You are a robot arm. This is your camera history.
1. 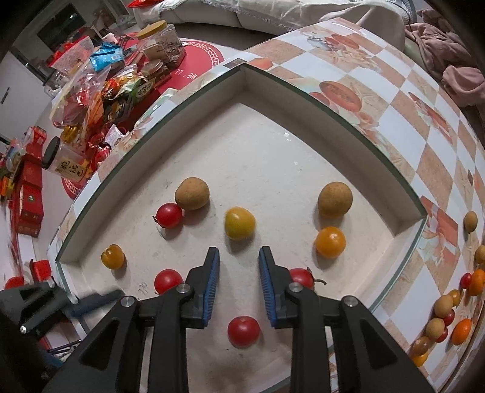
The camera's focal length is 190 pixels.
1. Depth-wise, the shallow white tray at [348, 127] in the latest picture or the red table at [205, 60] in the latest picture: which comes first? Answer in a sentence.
I'd say the shallow white tray.
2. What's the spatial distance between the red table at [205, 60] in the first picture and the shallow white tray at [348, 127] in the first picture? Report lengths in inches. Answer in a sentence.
The distance is about 22.8 inches.
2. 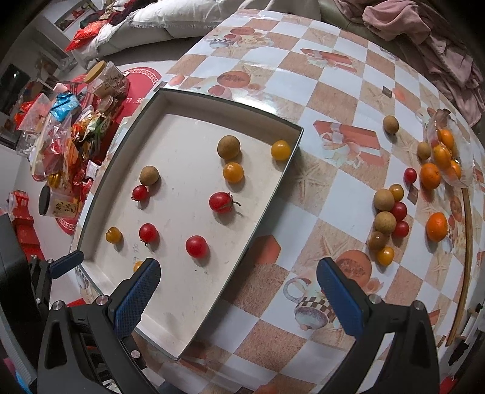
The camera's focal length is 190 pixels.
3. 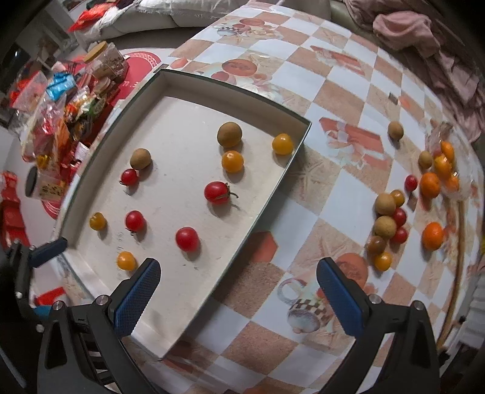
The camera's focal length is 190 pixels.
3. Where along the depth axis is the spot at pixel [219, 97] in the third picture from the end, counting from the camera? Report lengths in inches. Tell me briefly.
About 6.1 inches from the camera.
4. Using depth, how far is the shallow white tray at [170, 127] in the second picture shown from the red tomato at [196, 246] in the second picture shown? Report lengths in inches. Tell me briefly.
About 6.6 inches apart.
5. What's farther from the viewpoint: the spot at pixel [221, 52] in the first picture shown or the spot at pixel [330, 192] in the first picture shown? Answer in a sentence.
It would be the spot at pixel [221, 52] in the first picture shown.
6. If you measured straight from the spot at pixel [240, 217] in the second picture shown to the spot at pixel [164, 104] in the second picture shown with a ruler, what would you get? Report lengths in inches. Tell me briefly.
Roughly 8.0 inches.
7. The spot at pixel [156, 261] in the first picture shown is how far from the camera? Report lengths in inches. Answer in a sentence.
The depth is 5.4 inches.
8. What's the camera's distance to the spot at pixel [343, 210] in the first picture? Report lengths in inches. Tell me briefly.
Close to 4.3 inches.
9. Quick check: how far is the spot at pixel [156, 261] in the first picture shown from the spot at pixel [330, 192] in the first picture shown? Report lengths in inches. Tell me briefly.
Looks like 5.6 inches.
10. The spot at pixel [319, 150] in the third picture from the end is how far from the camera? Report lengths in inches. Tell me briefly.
Roughly 5.5 inches.
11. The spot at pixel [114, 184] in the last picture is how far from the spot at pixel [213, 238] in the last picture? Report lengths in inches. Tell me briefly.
Roughly 5.7 inches in a straight line.
